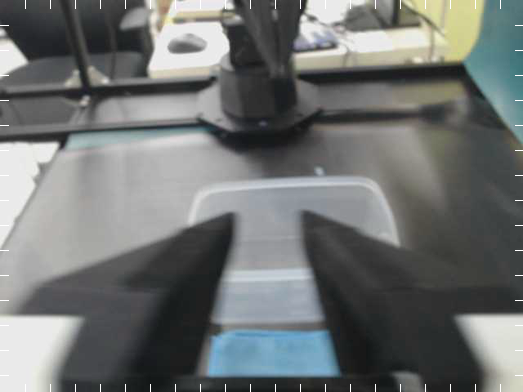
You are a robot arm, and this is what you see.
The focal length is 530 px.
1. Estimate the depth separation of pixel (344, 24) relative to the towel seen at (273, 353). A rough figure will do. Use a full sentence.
The range offset of pixel (344, 24) beyond the towel seen at (273, 353) is 80 centimeters.
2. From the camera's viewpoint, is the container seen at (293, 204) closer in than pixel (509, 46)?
yes
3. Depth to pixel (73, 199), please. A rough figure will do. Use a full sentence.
Pixel (73, 199) lies at roughly 67 centimeters from the camera.
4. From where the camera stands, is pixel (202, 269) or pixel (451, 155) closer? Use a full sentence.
Pixel (202, 269) and pixel (451, 155) differ in depth, and the closer of them is pixel (202, 269).
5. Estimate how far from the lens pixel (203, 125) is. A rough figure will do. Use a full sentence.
Looking through the camera, pixel (203, 125) is about 79 centimeters away.
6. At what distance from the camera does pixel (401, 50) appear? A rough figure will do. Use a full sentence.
Pixel (401, 50) sits 115 centimeters from the camera.
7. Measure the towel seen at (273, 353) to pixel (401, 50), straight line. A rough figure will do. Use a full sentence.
The direct distance between the towel seen at (273, 353) and pixel (401, 50) works out to 87 centimeters.
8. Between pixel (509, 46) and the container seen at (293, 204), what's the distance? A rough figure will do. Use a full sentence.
The estimated distance from the container seen at (293, 204) to pixel (509, 46) is 46 centimeters.
